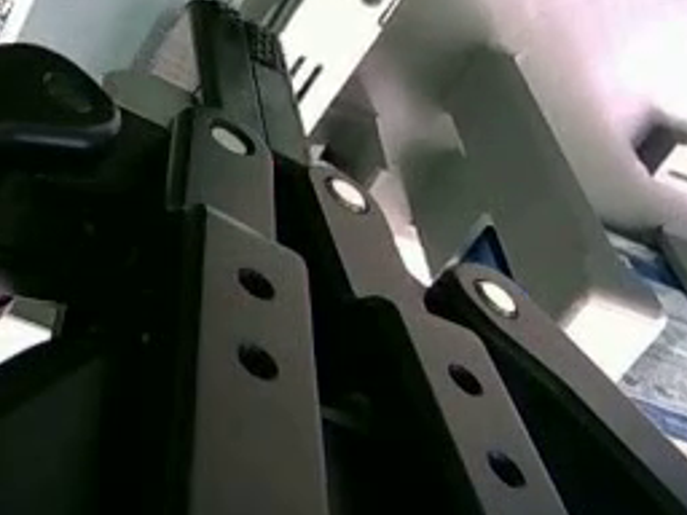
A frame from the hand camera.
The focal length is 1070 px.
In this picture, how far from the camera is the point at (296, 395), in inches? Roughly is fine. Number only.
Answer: 3
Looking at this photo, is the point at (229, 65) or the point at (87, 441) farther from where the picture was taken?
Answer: point at (229, 65)
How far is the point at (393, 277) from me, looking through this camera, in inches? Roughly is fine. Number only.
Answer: 5
